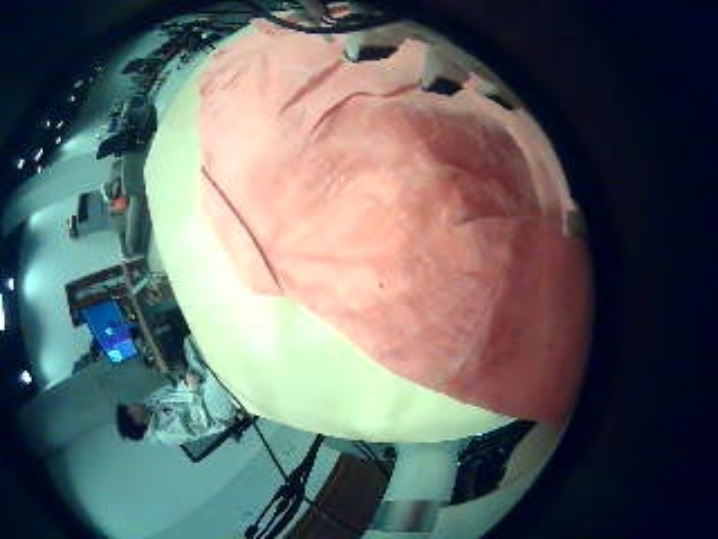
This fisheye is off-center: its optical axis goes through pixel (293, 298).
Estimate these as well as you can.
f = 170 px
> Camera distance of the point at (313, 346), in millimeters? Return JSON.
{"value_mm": 168}
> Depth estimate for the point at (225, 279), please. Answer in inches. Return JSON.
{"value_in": 8.4}
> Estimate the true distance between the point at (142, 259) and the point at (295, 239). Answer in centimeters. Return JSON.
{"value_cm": 488.3}
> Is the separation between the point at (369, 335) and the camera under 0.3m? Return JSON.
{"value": true}
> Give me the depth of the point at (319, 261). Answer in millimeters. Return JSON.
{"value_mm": 133}
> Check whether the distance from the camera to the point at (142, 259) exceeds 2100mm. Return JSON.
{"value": true}
